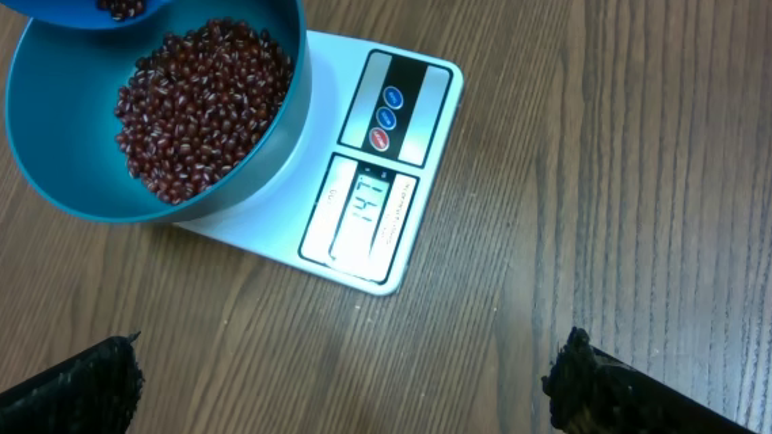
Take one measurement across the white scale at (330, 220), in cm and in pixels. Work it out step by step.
Physical size: about 15.0 cm
Edges: (287, 264), (361, 41)
Apparent size = sqrt((361 - 287)^2 + (264 - 41)^2) = 235 px
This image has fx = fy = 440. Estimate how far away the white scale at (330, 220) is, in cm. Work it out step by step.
Distance = focal length * physical size / apparent size = 440 * 15.0 / 235 = 28.1 cm
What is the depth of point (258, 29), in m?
0.276
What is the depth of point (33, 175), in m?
0.214
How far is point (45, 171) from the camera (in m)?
0.224
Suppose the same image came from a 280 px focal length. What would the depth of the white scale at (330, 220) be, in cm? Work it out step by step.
Distance = focal length * physical size / apparent size = 280 * 15.0 / 235 = 17.9 cm
